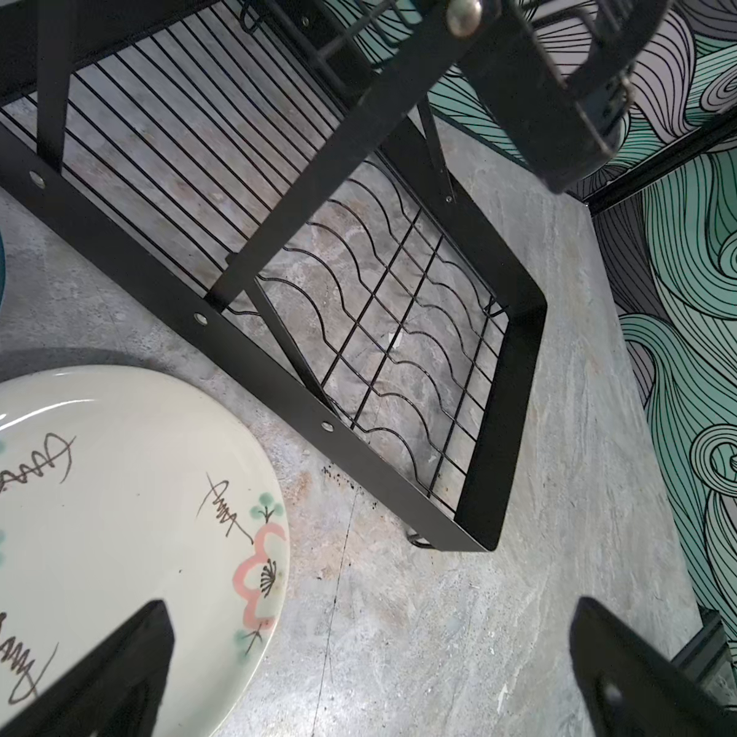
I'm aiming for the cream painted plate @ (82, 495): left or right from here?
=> left
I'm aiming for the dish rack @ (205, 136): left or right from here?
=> left
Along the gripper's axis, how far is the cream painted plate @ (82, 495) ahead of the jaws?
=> about 113 mm
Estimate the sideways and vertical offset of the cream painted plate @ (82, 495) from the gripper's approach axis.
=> left by 154 mm, then down by 65 mm
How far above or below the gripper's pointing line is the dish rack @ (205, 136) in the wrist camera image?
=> up by 100 mm
